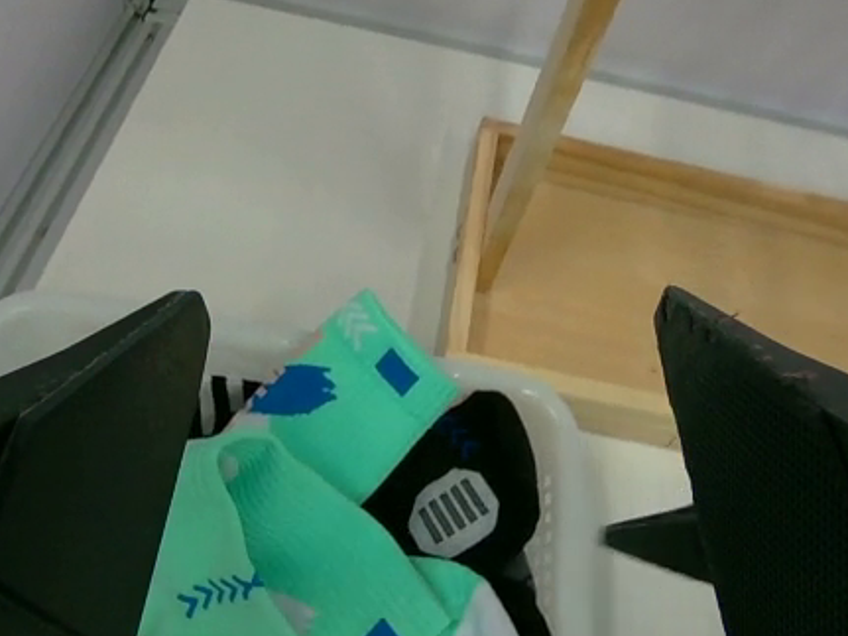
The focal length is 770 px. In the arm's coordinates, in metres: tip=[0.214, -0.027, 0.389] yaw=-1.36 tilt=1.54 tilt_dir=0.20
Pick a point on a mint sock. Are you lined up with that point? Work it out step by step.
Mint sock: at (302, 524)
Going straight down, the gripper lands at: (336, 610)
Error right in the image ≈ -0.021 m
Error up in the image ≈ 0.037 m
Image right, in the arm's axes = (cos(yaw), sin(yaw)) = (cos(-1.36), sin(-1.36)) = (0.209, -0.978)
Image up, in the arm's axes = (-sin(yaw), cos(yaw)) = (0.978, 0.209)
Move = error right * image right + error up * image up = -0.021 * (0.209, -0.978) + 0.037 * (0.978, 0.209) = (0.032, 0.028) m
Target = tip + move = (0.214, -0.027) + (0.032, 0.028) = (0.246, 0.001) m
Length of the move = sqrt(0.032^2 + 0.028^2) = 0.043 m
Lined up (within 0.02 m)? 0.043 >= 0.02, so no
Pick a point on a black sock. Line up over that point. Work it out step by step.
Black sock: at (469, 495)
Going straight down, the gripper lands at: (336, 610)
Error right in the image ≈ 0.069 m
Error up in the image ≈ 0.061 m
Image right, in the arm's axes = (cos(yaw), sin(yaw)) = (cos(-1.36), sin(-1.36)) = (0.209, -0.978)
Image up, in the arm's axes = (-sin(yaw), cos(yaw)) = (0.978, 0.209)
Move = error right * image right + error up * image up = 0.069 * (0.209, -0.978) + 0.061 * (0.978, 0.209) = (0.074, -0.055) m
Target = tip + move = (0.214, -0.027) + (0.074, -0.055) = (0.288, -0.082) m
Length of the move = sqrt(0.074^2 + (-0.055)^2) = 0.092 m
Lined up before the move (within 0.02 m)? 0.092 >= 0.02, so no
